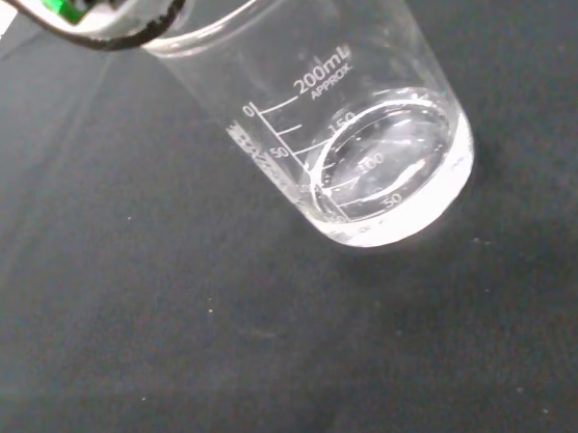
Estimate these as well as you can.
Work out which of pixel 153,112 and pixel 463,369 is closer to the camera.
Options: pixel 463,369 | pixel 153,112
pixel 463,369
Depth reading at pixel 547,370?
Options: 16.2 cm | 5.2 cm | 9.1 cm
16.2 cm
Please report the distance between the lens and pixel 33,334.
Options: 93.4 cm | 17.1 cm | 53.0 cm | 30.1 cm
30.1 cm
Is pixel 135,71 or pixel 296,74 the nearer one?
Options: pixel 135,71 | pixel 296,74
pixel 296,74
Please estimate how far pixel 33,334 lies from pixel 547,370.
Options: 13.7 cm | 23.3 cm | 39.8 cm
23.3 cm
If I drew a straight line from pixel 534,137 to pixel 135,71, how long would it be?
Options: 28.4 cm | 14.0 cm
28.4 cm
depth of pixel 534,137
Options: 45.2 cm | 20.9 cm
20.9 cm
